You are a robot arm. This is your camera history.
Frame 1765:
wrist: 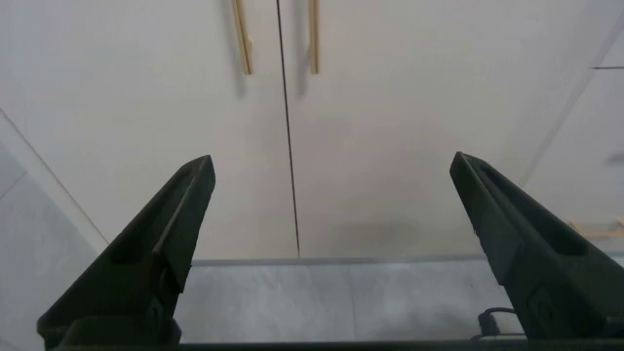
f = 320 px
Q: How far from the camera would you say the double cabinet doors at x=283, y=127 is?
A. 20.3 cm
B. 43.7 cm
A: B
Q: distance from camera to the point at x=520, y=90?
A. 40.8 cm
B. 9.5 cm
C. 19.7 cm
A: A
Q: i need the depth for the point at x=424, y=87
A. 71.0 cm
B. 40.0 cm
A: B
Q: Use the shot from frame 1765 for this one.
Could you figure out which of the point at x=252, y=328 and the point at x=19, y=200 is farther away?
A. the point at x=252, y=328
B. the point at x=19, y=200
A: A
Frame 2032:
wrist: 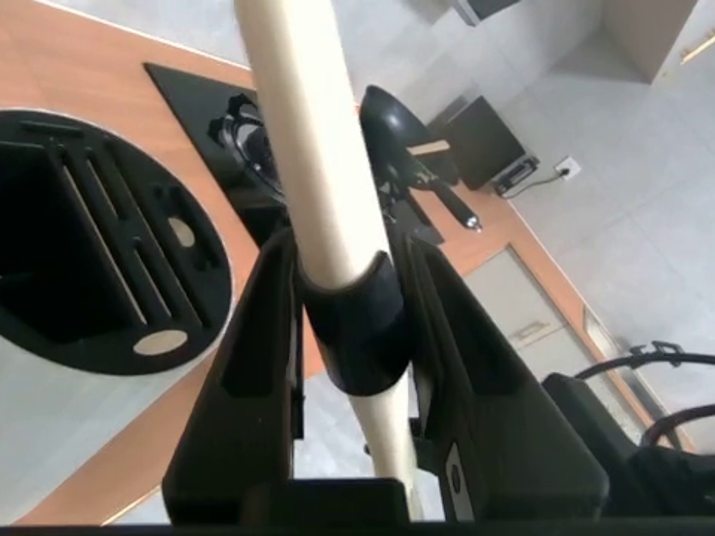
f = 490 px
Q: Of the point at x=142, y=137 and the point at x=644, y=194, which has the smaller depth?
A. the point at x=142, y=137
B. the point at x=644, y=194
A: A
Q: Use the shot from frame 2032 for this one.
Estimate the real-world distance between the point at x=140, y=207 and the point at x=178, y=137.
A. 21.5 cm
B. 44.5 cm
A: B
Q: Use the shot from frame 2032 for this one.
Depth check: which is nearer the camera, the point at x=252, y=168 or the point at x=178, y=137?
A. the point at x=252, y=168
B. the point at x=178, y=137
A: B
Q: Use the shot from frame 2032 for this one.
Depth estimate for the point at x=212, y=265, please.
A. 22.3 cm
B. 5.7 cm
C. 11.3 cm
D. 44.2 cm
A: A
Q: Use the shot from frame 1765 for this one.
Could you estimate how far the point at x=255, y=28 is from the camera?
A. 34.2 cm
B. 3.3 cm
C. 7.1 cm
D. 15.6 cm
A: A
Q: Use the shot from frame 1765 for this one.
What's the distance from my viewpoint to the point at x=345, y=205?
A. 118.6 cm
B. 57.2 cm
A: B
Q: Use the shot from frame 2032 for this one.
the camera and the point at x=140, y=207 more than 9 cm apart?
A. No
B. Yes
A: B
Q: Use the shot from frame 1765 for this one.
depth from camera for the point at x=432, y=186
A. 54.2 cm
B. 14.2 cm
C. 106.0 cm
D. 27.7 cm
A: A
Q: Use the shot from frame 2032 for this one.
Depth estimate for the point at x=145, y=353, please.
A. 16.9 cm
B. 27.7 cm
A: A
